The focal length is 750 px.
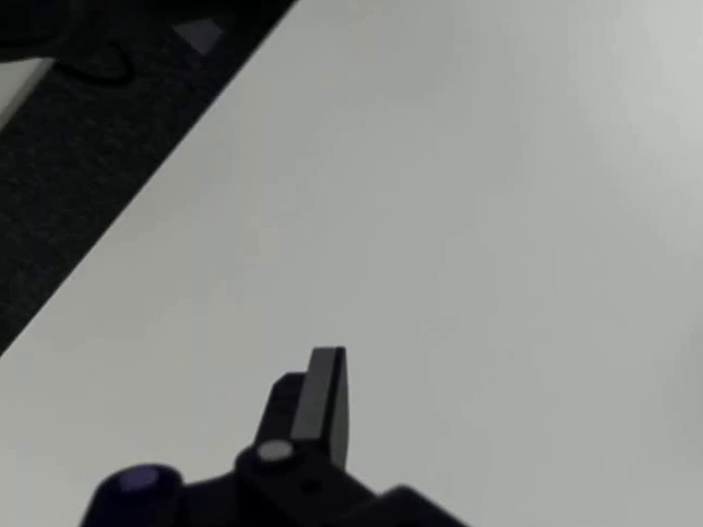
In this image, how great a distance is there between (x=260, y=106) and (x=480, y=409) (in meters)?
0.238

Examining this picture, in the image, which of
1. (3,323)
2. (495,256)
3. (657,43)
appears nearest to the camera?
(657,43)

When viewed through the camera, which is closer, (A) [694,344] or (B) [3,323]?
(A) [694,344]

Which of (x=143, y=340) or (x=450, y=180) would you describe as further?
(x=143, y=340)

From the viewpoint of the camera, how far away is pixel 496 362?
477 millimetres

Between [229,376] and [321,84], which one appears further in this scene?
[229,376]

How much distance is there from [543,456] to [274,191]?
0.253m

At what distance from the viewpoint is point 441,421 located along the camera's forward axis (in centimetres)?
49.2

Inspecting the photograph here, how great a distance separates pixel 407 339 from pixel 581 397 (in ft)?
0.405

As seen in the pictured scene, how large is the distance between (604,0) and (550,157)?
8.9cm

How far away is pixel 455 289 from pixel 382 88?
0.425 feet

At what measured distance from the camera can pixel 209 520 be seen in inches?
4.42

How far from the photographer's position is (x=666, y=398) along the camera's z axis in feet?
1.579

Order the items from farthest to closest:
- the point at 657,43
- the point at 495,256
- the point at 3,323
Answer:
the point at 3,323
the point at 495,256
the point at 657,43

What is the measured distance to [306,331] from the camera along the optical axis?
1.554 ft

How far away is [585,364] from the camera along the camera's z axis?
47.5 cm

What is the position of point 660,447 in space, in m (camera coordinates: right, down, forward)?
(0.212, 0.127, 0.494)

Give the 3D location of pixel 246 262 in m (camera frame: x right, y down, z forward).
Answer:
(-0.063, 0.000, 0.459)

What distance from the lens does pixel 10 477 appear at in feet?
1.691

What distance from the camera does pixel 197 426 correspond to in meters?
0.498

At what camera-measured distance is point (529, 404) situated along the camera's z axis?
486mm

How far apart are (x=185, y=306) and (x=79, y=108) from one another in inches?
34.75

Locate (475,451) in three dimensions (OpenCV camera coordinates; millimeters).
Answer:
(85, 128, 499)
